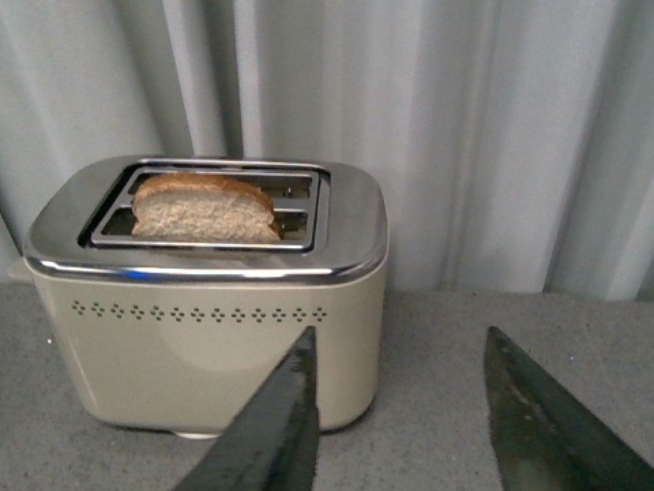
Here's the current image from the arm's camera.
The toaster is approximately 0.23m in width.
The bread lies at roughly 0.35m from the camera.
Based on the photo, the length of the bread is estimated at 0.09m.
